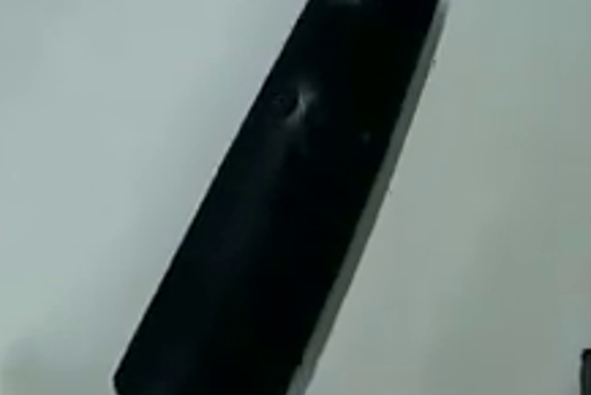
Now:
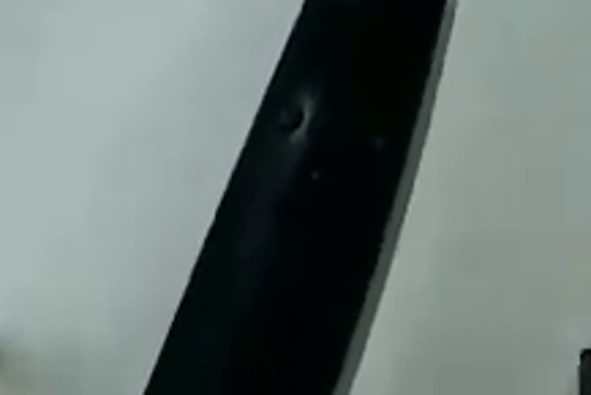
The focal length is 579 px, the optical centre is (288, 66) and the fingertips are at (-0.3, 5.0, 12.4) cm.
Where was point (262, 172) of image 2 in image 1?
[258, 150]
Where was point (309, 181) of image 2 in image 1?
[299, 157]
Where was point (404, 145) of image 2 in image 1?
[388, 138]
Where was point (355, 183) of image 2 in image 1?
[340, 167]
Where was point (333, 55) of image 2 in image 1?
[329, 55]
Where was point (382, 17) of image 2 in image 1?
[377, 24]
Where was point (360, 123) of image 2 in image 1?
[350, 119]
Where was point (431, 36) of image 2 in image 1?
[418, 43]
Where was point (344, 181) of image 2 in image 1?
[330, 162]
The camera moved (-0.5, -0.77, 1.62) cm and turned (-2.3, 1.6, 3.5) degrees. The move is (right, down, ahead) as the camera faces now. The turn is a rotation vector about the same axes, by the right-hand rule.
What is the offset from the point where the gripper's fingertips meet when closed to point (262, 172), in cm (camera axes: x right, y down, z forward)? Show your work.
Match in image 1: (258, 150)
Lens distortion: small
With the camera's turn undone = (258, 150) rotated by (2.3, -1.6, -3.5) degrees = (246, 129)
Shift in y = 129 - 172 = -43 px
Pixels from centre = 129 - 66 = 63 px
Depth = (focal length × move down - pixels from centre × move ahead) / shift = (579 × (-0.77) - 63 × 1.62) / (-43) = (-445.83 - 102.06) / (-43) = -547.89 / (-43) = 12.7 cm
Right of the camera = (x - centre x) × depth / focal length = (262 - 288) × 12.7 / 579 = -0.6 cm
Down from the camera = (y - centre y) × depth / focal length = (172 - 66) × 12.7 / 579 = 2.3 cm
Offset = (right, down, depth) - fingertips = (-0.6, 2.3, 12.7) - (-0.3, 5.0, 12.4) = (-0.3, -2.7, 0.3) cm
Would closing now pinch that exact spot? no
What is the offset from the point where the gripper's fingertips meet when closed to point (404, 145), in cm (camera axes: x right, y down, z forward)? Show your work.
Match in image 1: (388, 138)
Lens distortion: small
With the camera's turn undone = (388, 138) rotated by (2.3, -1.6, -3.5) degrees = (375, 109)
Shift in y = 109 - 145 = -36 px
Pixels from centre = 109 - 66 = 43 px
Depth = (focal length × move down - pixels from centre × move ahead) / shift = (579 × (-0.77) - 43 × 1.62) / (-36) = (-445.83 - 69.66) / (-36) = -515.49 / (-36) = 14.3 cm
Right of the camera = (x - centre x) × depth / focal length = (404 - 288) × 14.3 / 579 = 2.9 cm
Down from the camera = (y - centre y) × depth / focal length = (145 - 66) × 14.3 / 579 = 2.0 cm
Offset = (right, down, depth) - fingertips = (2.9, 2.0, 14.3) - (-0.3, 5.0, 12.4) = (3.2, -3.0, 1.9) cm
Would closing now pinch that exact spot? no
